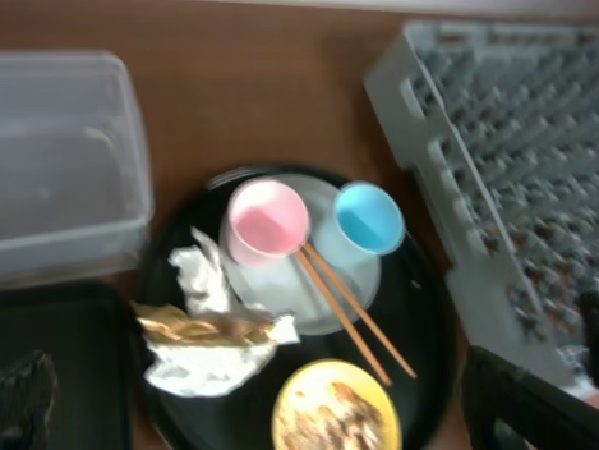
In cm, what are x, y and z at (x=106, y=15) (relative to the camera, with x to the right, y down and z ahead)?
(-26.1, -28.3, 53.4)

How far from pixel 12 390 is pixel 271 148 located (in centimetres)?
48.2

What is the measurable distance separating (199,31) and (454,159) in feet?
1.265

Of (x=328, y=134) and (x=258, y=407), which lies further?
(x=328, y=134)

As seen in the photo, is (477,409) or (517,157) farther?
(517,157)

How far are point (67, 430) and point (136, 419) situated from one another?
0.193ft

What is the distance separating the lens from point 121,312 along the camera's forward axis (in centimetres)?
39.3

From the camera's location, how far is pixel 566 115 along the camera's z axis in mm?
707

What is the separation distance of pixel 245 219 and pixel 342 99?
0.291 metres

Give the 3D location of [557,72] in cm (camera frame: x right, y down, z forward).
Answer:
(41.3, -24.6, 70.3)

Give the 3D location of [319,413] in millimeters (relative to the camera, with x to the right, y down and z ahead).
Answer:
(19, 184, 409)

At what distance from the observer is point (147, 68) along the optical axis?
1.718ft

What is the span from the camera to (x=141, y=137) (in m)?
0.367

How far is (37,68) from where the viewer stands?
0.369 metres

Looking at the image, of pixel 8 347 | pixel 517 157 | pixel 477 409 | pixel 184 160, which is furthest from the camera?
pixel 517 157

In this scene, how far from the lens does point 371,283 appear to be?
19.15 inches

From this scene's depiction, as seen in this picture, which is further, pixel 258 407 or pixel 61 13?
pixel 61 13

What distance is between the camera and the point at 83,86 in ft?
1.331

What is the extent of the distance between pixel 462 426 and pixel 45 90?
573 mm

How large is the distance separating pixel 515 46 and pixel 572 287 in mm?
366

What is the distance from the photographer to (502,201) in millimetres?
607

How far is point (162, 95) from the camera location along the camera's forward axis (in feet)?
1.695

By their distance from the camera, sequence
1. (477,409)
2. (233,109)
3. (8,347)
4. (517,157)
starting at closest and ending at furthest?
(477,409)
(8,347)
(233,109)
(517,157)
